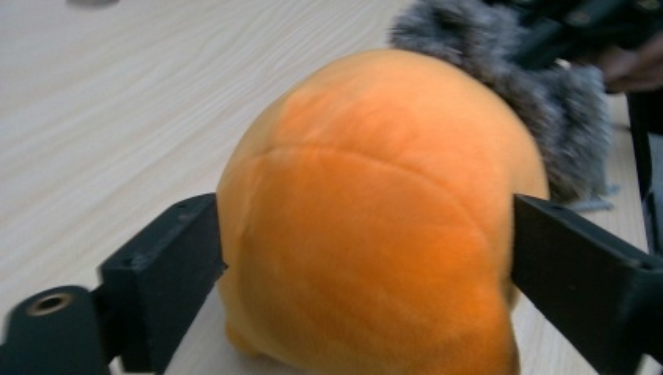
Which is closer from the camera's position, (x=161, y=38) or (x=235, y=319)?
(x=235, y=319)

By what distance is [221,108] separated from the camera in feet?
0.81

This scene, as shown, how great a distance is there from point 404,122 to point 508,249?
4.3cm

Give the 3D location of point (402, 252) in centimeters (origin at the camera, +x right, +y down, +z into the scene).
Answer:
(1.6, 1.5, 7.6)

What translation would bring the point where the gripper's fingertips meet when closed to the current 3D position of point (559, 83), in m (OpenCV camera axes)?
(0.079, -0.047, 0.020)

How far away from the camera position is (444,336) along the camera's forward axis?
2.84 inches

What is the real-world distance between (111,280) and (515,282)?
0.09m

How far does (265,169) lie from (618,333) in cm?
8.2

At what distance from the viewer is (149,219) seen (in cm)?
18.0

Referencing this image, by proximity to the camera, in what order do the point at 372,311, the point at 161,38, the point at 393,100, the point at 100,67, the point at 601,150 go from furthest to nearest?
the point at 161,38 > the point at 100,67 > the point at 601,150 > the point at 393,100 > the point at 372,311

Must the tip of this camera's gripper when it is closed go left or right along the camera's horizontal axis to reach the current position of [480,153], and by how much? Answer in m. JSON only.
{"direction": "right", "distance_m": 0.031}

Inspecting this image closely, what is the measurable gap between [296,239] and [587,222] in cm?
6.6

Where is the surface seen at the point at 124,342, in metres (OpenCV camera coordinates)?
(-0.038, 0.029, 0.062)

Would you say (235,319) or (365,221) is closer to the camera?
(365,221)

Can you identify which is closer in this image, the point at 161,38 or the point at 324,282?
the point at 324,282

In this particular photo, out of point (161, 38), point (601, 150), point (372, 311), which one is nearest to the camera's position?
point (372, 311)

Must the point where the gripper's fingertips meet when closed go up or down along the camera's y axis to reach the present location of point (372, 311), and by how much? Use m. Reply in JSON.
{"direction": "down", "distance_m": 0.021}

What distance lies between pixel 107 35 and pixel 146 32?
0.105ft

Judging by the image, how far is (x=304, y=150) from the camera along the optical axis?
85 millimetres

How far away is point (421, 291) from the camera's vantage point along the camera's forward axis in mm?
74

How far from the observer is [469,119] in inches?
4.08

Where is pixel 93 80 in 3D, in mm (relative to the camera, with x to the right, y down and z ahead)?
(-179, -81, 254)

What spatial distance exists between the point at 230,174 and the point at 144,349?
49mm

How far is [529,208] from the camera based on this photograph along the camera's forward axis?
3.34 inches

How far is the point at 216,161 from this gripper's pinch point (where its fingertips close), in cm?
13.1

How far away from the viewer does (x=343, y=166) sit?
82 mm

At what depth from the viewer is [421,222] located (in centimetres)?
7.7
